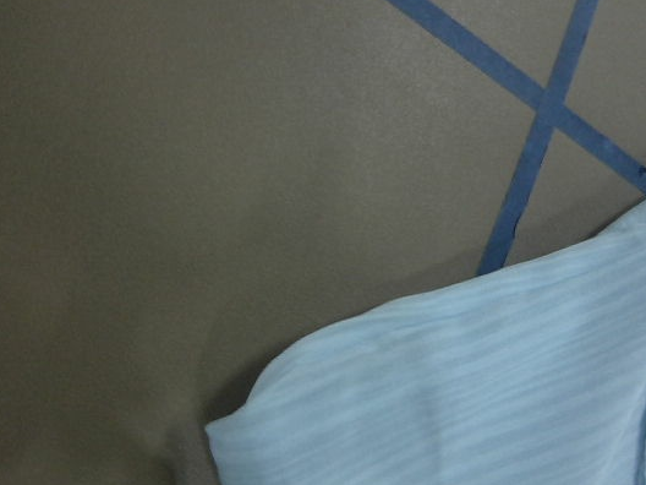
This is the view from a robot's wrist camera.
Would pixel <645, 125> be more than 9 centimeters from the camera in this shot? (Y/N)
Y.
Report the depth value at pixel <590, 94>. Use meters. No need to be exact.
0.21 meters.
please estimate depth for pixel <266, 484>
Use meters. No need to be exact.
0.15 meters.
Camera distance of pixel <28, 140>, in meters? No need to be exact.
0.14 meters.
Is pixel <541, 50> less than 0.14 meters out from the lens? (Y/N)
N.
